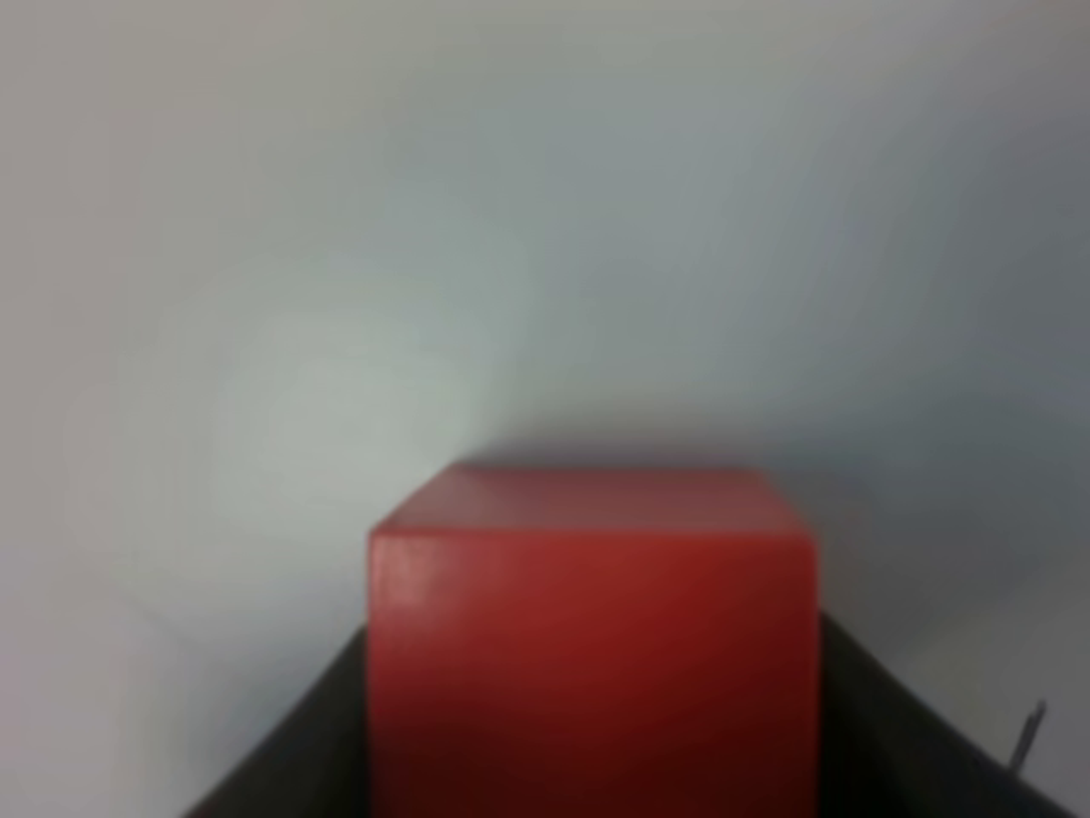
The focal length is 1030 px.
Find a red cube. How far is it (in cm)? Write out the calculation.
Pixel: (591, 639)
Opposite edges: (368, 642), (818, 642)
Size in the image = 818 - 368 = 450 px
Actual size ~ 3.8 cm
Distance from the camera = focal length * actual size / size in the image = 1030 * 3.8 / 450 = 8.7 cm
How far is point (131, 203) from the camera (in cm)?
12.4
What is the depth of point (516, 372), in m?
0.123
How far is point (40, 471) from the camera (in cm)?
12.7
